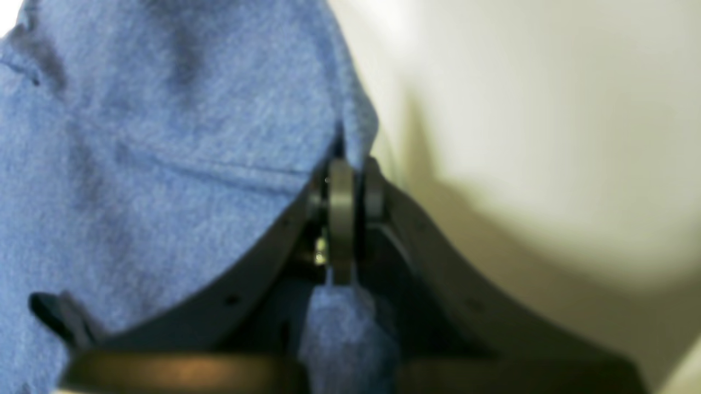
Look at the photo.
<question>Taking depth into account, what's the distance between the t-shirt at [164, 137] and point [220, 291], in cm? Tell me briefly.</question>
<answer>The Euclidean distance from the t-shirt at [164, 137] to point [220, 291] measures 12 cm.</answer>
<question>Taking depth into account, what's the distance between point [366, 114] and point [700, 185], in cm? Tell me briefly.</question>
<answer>The Euclidean distance from point [366, 114] to point [700, 185] measures 11 cm.</answer>
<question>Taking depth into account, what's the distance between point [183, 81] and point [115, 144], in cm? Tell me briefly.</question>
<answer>The Euclidean distance from point [183, 81] to point [115, 144] measures 5 cm.</answer>
